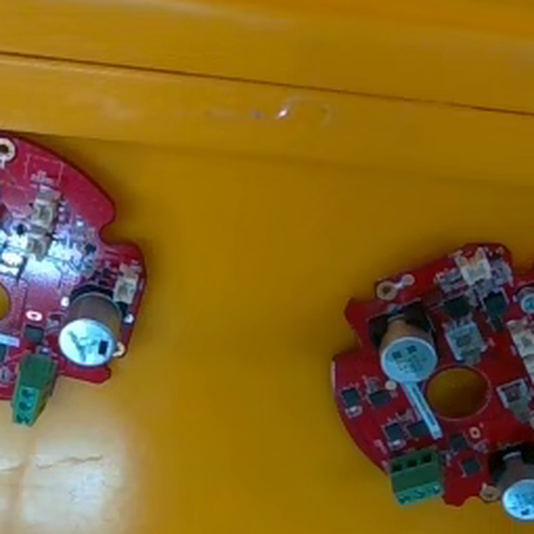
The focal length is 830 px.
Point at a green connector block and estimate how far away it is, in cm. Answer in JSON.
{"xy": [411, 478], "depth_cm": 26.1}
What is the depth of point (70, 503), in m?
0.28
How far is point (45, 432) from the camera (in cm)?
26.8
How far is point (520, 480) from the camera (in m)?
0.25
